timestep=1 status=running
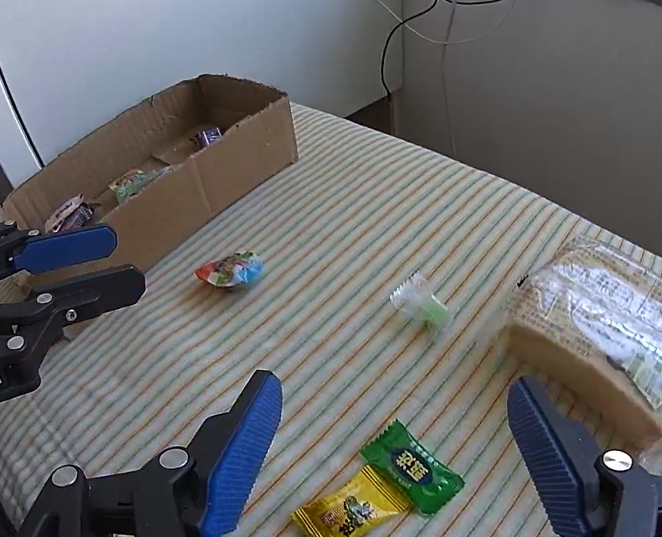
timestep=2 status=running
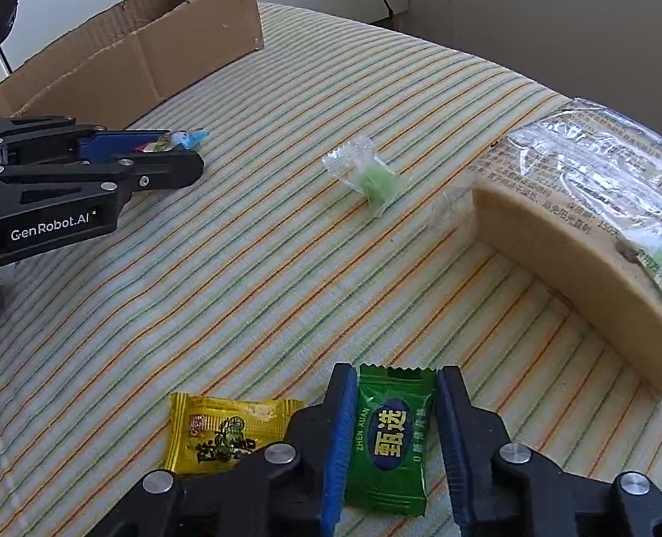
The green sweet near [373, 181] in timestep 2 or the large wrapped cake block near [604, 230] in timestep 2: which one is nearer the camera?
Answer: The large wrapped cake block
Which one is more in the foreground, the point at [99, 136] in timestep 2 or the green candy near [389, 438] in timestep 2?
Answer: The green candy near [389, 438] in timestep 2
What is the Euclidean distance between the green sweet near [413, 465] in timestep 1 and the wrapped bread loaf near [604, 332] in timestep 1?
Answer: About 11.1 cm
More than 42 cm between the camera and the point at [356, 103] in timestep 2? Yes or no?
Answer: No
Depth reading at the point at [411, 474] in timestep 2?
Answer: About 9.9 cm
